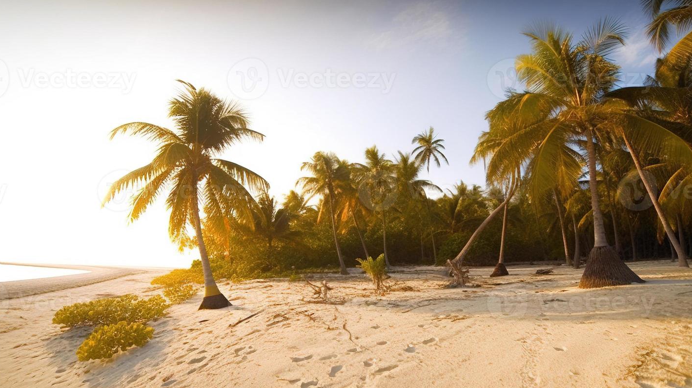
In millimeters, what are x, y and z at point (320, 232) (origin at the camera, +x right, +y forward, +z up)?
(-2003, 24449, -3138)

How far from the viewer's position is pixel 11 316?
845 centimetres

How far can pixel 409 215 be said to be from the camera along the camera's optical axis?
2527 cm

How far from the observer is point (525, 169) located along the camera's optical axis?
32.2 feet

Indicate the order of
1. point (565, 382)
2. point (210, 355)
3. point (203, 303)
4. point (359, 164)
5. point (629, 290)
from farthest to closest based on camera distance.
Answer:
point (359, 164)
point (203, 303)
point (629, 290)
point (210, 355)
point (565, 382)

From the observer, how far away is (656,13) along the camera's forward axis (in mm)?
9295

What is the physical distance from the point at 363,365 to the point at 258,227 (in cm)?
1745

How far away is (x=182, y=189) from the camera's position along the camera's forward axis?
29.1 feet

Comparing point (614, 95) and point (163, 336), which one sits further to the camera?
point (614, 95)

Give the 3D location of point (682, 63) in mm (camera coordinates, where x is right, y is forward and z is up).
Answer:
(10128, 9256, 3908)

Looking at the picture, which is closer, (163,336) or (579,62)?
(163,336)

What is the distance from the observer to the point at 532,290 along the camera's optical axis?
314 inches

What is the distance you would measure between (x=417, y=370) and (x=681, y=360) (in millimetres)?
2561

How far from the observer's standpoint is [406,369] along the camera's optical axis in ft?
10.7

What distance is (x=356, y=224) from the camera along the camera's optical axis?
22.2 meters

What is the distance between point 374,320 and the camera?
210 inches

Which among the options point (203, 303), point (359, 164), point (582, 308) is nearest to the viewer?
point (582, 308)

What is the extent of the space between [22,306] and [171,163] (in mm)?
7978

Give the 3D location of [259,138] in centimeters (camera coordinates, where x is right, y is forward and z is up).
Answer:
(-284, 1023, 181)

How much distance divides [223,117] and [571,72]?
1018 cm

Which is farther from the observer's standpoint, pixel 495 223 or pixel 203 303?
pixel 495 223

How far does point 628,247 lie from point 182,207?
34130mm

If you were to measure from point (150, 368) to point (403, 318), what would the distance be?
3.94 m
